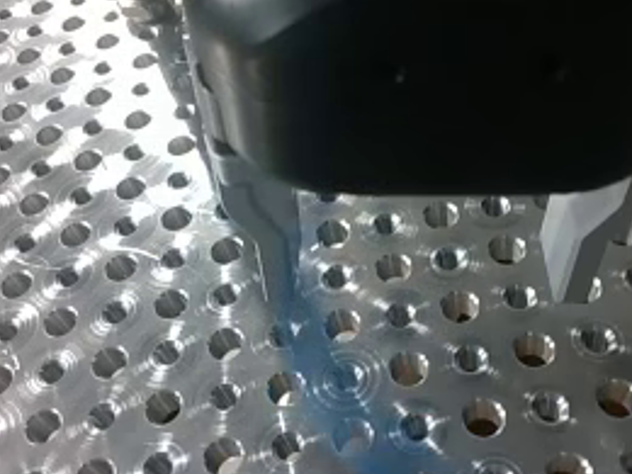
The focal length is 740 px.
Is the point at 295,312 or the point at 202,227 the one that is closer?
the point at 295,312

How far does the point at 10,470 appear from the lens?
0.170m

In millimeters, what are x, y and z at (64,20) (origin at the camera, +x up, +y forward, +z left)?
(77, 276, 90)

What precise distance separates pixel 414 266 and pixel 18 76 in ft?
0.522

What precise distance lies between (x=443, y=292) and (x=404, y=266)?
14 mm

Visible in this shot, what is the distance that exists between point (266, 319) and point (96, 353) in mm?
43

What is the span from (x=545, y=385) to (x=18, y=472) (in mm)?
118

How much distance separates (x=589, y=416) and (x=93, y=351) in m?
0.117

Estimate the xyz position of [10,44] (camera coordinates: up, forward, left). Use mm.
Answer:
(67, 272, 107)

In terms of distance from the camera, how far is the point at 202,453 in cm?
16.3

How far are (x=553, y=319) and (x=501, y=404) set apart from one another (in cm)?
2.4

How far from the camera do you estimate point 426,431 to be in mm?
156

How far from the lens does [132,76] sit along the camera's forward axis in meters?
0.249

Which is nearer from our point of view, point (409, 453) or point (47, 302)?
point (409, 453)

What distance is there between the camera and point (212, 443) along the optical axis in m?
0.164

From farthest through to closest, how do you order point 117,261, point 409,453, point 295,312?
point 117,261 → point 295,312 → point 409,453

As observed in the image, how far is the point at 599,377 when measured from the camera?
155mm

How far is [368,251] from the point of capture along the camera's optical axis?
0.615 feet

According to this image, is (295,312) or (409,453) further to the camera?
(295,312)

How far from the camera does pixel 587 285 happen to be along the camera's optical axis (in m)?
0.160

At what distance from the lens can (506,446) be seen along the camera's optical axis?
0.492ft

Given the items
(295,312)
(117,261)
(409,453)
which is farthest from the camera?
(117,261)

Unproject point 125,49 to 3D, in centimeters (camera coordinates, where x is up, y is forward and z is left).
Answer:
(6.3, 25.9, 6.4)
